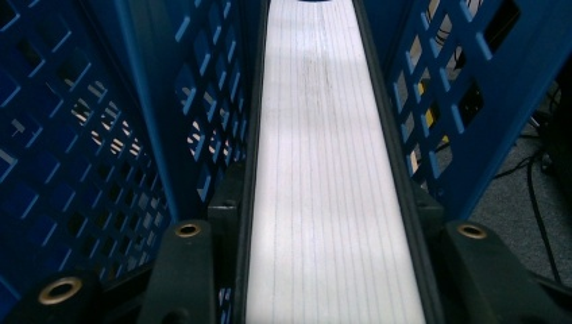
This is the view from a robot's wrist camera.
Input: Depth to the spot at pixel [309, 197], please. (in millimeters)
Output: 73
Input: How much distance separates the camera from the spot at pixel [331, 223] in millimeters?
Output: 69
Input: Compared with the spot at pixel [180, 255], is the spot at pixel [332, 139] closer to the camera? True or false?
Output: false
